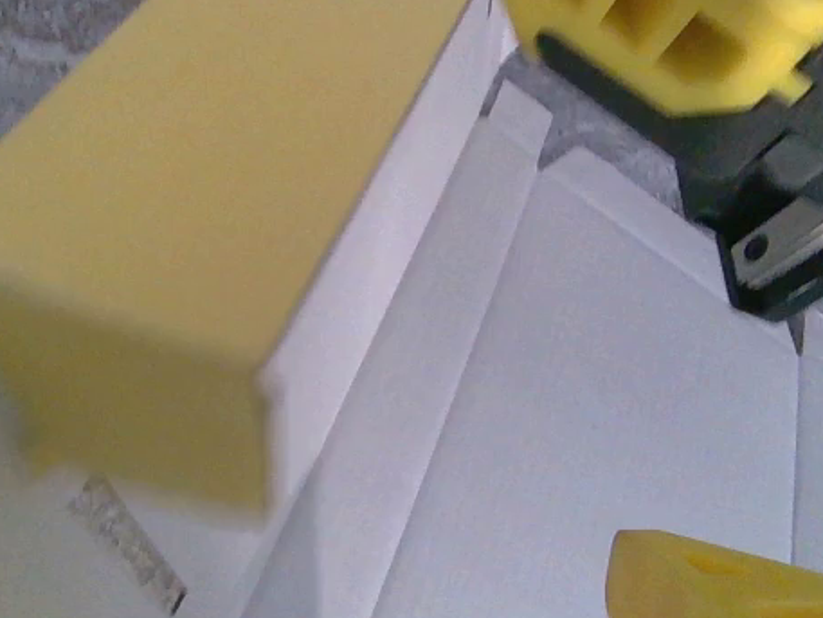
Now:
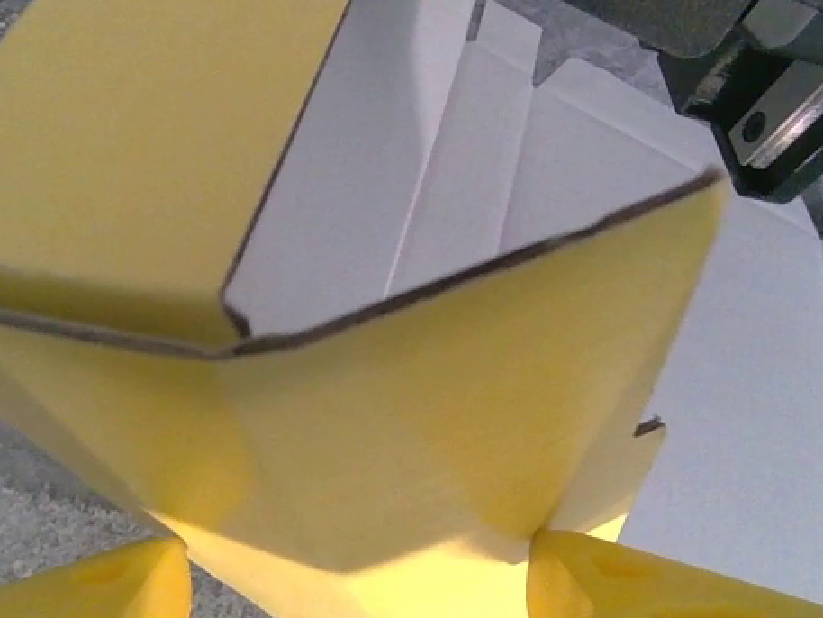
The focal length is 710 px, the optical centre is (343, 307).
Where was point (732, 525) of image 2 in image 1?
hidden
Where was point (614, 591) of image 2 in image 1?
on the gripper
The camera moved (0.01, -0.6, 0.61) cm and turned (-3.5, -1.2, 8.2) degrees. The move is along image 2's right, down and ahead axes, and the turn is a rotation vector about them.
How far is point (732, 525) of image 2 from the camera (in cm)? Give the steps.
Match in image 1: hidden, so can't triangulate
Depth by eye ≈ 21.1 cm
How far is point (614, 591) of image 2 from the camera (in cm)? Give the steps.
Match in image 1: it moves with the camera, so can't triangulate
Depth by eye ≈ 7.2 cm
